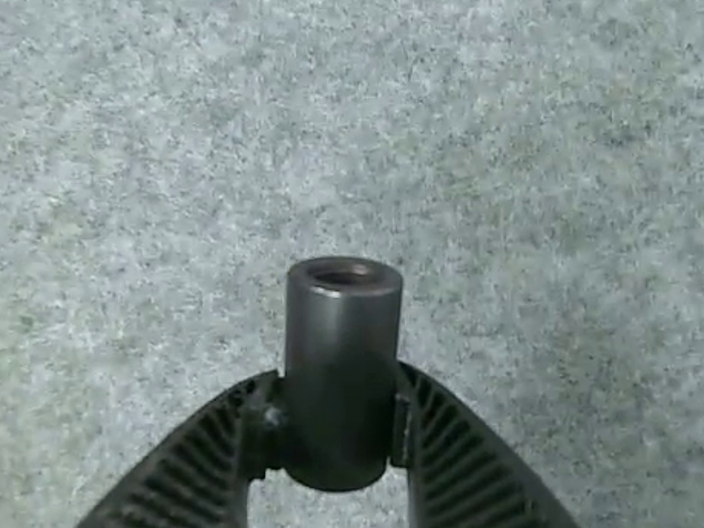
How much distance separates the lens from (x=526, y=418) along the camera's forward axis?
0.163 metres

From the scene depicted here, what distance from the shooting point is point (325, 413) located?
0.382 ft

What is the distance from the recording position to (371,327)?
112 mm

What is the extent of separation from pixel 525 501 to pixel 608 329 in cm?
7.9

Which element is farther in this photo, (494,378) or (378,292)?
(494,378)

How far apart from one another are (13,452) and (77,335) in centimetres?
3.2

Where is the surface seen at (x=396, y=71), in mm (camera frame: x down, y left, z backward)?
(-49, -11, -180)

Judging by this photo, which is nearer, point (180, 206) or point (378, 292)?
point (378, 292)

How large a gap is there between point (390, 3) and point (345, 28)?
1.3 cm

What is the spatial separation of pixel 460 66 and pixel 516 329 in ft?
0.222

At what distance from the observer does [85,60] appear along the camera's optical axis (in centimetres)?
18.8

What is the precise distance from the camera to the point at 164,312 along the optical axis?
176 mm

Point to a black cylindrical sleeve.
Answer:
(344, 318)

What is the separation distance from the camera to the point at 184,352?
173 millimetres

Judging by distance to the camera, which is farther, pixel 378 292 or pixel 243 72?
pixel 243 72

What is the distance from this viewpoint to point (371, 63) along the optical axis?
181 mm

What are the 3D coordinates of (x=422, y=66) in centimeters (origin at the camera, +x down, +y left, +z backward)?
(-5.0, -1.8, -17.9)

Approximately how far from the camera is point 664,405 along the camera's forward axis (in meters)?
0.161
